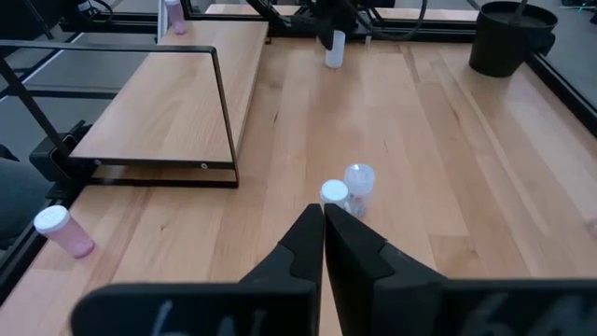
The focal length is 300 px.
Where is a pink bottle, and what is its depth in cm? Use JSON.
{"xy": [54, 224], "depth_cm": 27.6}
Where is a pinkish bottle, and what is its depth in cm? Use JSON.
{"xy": [174, 17], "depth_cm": 58.0}
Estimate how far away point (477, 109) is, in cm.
49.8
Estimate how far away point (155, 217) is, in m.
0.35
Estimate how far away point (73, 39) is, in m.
0.73
